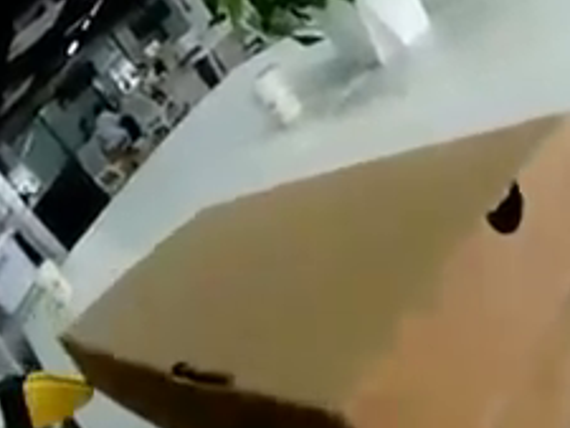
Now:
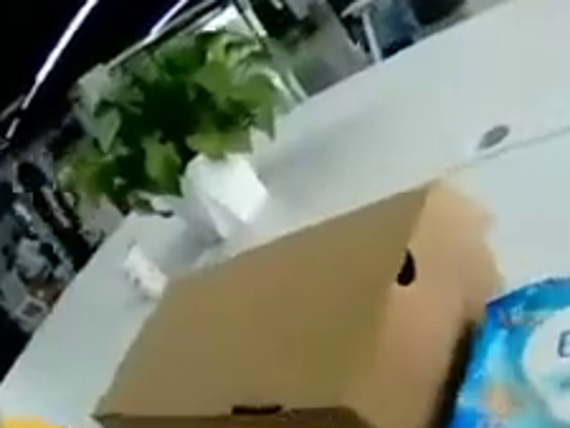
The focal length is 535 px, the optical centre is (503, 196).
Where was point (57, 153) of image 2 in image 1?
[140, 31]
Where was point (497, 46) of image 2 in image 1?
out of view
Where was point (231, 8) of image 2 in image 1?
out of view
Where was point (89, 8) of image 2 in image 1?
out of view
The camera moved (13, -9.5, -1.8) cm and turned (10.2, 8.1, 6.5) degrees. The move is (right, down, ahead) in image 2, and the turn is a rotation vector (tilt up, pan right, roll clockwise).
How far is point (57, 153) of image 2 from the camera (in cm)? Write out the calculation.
In image 1: (140, 31)
Lens distortion: too large to triangulate
Depth by eye ≈ 452.7 cm
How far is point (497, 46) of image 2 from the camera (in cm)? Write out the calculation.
In image 1: out of view, so can't triangulate
Depth by eye ≈ 80.4 cm
